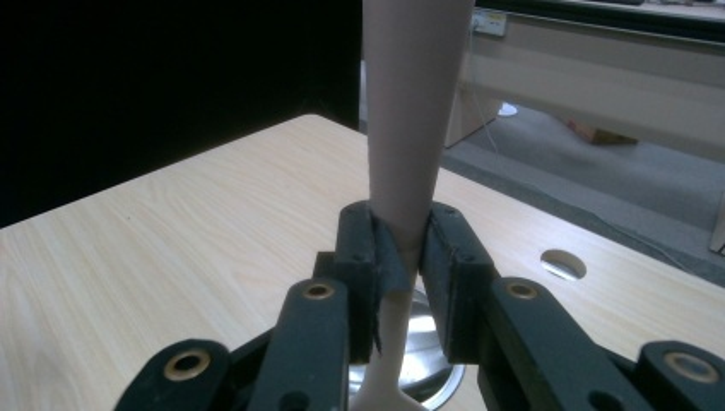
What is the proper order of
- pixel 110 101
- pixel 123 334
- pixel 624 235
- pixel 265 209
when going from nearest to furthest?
pixel 123 334 → pixel 265 209 → pixel 110 101 → pixel 624 235

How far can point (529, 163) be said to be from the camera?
2013mm

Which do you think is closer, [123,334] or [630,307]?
[123,334]

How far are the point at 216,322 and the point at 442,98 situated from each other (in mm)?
364

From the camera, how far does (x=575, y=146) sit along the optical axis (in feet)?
7.099

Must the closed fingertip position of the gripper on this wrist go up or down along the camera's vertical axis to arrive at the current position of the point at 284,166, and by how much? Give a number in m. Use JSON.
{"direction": "up", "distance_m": 0.068}

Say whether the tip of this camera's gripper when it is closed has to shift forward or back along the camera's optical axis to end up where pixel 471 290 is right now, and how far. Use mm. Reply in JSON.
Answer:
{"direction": "back", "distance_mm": 37}

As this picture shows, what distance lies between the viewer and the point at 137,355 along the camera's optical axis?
0.338 meters

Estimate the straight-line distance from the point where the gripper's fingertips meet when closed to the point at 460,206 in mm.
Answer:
432

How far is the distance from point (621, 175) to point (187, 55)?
6.728 feet

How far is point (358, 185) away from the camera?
1.835ft

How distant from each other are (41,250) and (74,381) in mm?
210

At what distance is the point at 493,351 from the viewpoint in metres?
0.072

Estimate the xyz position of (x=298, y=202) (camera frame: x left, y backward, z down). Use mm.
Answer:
(89, -524, -3)

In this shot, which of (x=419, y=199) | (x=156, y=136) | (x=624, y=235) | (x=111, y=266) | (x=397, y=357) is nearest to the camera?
(x=419, y=199)

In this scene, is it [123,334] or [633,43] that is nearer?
[123,334]

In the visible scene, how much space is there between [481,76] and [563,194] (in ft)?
2.300

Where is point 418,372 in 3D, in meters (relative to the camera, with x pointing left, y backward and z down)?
(-0.049, -0.325, 0.147)

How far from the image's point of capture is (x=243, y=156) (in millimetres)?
627

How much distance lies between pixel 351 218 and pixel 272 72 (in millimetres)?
1019

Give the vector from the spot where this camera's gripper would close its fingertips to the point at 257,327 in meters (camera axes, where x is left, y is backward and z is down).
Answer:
(0.111, -0.251, 0.113)

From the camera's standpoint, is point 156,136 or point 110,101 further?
point 156,136

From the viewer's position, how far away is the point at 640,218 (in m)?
1.629

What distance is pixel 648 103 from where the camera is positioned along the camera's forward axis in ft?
4.690

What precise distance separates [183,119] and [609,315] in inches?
34.22

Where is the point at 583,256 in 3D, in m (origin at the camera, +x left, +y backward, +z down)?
(-0.271, -0.451, 0.062)

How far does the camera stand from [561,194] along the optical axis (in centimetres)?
178.0
